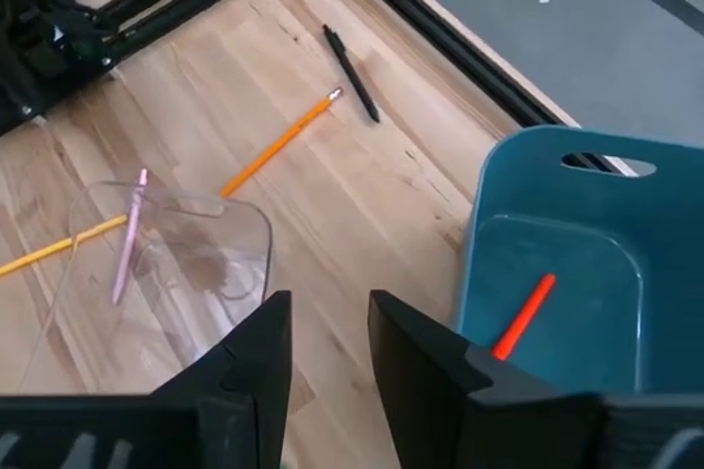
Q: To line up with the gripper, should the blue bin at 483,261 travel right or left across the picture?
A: left
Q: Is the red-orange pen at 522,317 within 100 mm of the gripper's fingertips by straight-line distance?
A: no
